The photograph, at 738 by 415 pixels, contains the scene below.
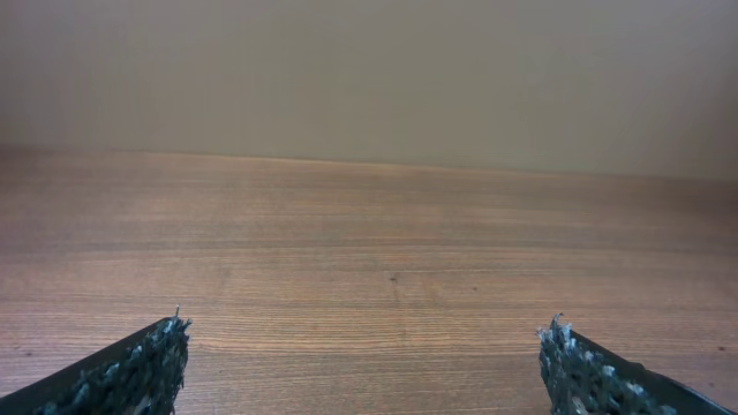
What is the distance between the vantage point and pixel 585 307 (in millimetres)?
370

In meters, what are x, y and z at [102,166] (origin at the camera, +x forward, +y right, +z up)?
(0.532, -0.385, 0.061)

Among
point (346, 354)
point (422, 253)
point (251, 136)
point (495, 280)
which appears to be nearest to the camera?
point (346, 354)

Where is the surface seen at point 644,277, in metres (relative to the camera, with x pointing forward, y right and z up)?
(0.423, 0.314, -0.078)

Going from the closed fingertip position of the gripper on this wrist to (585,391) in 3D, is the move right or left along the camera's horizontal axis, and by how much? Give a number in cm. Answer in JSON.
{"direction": "right", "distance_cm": 4.7}

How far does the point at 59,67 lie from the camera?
521 mm

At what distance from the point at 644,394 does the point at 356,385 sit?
24.0 centimetres

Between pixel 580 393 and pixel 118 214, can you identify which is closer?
pixel 580 393

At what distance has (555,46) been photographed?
559mm

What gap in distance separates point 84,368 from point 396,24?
1.819ft

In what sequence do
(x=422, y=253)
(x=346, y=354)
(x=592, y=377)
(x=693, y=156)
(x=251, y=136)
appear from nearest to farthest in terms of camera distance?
(x=592, y=377) → (x=346, y=354) → (x=422, y=253) → (x=251, y=136) → (x=693, y=156)

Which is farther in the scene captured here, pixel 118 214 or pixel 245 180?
pixel 245 180

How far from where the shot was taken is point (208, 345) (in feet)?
0.961

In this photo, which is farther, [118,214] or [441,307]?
[118,214]

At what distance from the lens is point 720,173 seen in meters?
0.697

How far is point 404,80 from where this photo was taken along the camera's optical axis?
1.870 ft

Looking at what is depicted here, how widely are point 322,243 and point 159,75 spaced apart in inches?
14.30

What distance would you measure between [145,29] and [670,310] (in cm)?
71.9

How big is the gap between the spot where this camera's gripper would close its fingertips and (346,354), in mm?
219

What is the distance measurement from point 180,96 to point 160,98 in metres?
0.029

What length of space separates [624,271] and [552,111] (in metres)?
0.296

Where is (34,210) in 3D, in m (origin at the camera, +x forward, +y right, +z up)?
(0.426, -0.387, -0.002)

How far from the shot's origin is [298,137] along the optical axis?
60.4 centimetres

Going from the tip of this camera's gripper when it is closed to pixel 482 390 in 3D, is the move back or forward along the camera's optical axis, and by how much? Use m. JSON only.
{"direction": "forward", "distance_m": 0.186}

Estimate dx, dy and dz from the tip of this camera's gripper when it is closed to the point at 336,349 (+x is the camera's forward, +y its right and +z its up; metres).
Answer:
(0.205, -0.026, -0.080)

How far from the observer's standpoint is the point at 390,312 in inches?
13.37

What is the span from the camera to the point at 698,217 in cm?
56.8
